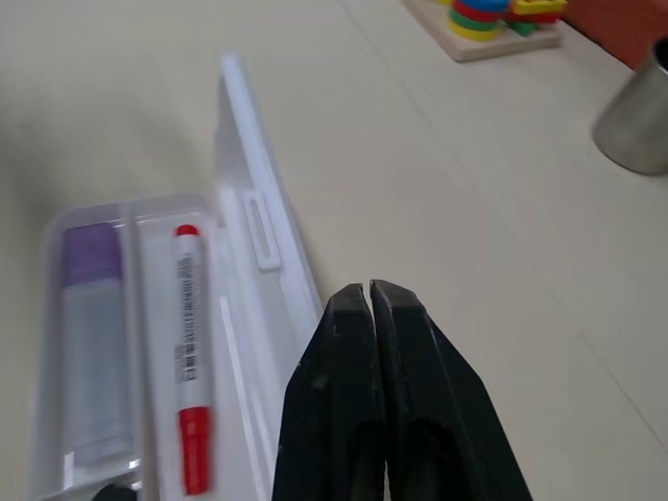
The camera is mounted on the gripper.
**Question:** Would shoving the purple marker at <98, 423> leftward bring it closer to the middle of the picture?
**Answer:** no

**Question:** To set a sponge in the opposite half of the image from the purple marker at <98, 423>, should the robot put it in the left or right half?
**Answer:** right

